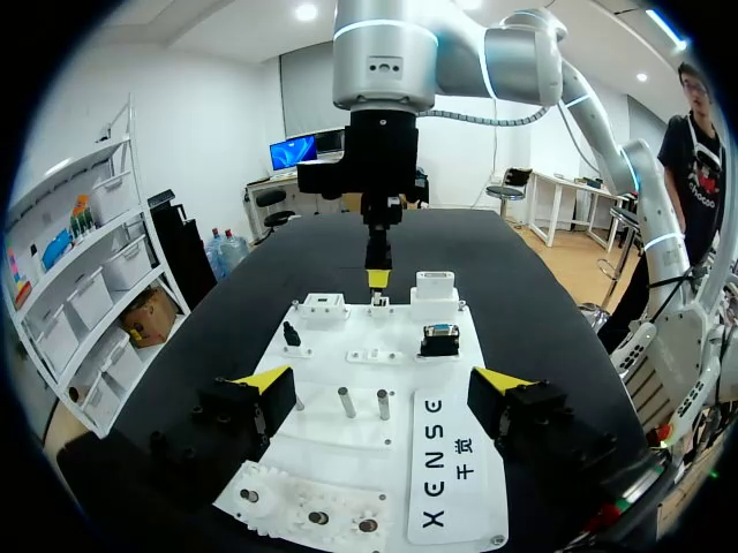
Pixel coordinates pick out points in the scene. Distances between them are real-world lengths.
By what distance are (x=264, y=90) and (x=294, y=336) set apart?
3484mm

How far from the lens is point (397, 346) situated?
268 mm

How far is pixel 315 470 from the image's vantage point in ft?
0.480

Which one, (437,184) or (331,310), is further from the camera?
(437,184)

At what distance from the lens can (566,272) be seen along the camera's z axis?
159.6cm

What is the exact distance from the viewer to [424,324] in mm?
296

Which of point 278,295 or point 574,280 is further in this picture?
point 574,280

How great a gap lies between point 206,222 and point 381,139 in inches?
91.68

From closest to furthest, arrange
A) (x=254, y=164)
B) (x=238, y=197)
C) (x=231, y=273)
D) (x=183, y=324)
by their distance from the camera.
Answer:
(x=183, y=324) → (x=231, y=273) → (x=238, y=197) → (x=254, y=164)

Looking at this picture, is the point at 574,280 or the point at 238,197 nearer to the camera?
the point at 574,280

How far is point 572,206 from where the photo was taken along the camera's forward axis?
216.6cm

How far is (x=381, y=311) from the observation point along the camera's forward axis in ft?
1.009

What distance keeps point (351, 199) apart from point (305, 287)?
139.6 centimetres

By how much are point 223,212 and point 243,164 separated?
65.7cm

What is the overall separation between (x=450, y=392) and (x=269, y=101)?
11.801 ft

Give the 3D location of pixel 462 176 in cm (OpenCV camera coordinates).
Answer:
(99.9, -127.2, 263.0)

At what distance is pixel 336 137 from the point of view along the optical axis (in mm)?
2635

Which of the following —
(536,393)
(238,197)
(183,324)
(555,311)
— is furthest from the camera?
(238,197)

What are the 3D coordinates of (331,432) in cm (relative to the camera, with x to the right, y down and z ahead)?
(-4.2, 12.9, 17.6)

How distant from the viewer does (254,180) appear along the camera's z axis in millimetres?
2424

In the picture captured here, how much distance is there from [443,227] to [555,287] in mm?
335

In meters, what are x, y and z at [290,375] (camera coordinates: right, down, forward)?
(-0.043, 0.045, 0.105)

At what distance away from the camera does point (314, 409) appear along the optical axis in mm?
196
